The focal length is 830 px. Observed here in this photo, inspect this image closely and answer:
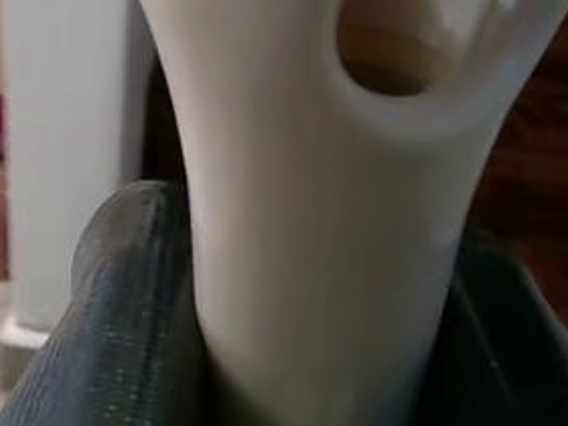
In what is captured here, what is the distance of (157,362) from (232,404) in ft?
0.037

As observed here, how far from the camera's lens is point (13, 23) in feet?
3.013

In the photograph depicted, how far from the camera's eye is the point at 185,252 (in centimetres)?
7.1

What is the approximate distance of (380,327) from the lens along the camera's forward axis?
6.4 centimetres

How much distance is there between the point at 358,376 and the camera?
0.217ft

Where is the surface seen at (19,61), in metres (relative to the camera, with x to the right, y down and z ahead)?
(-0.309, -0.177, 0.938)

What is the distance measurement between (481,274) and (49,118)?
95.0 cm

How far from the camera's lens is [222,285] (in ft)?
0.209

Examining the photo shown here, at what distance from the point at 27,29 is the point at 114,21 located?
0.103m

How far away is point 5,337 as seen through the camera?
111.5 centimetres

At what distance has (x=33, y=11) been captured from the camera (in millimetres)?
911

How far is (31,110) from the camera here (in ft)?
3.161

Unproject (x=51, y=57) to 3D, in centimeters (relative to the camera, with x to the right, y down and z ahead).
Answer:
(-26.9, -18.0, 93.4)

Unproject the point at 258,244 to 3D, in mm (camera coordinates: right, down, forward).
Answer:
(-2, 2, 60)

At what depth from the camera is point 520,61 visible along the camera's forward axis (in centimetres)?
6.1
